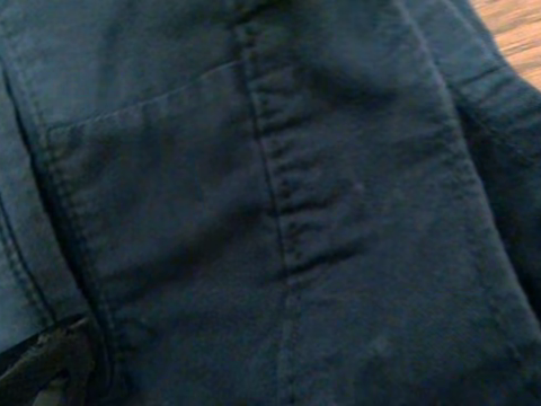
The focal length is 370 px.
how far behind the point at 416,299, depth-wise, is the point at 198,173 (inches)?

0.9 inches

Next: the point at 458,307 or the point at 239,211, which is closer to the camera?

The point at 458,307

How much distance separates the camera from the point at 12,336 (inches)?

4.5 inches

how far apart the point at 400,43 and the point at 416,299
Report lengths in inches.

2.7 inches

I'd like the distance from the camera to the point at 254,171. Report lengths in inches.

4.1 inches

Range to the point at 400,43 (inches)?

4.0 inches

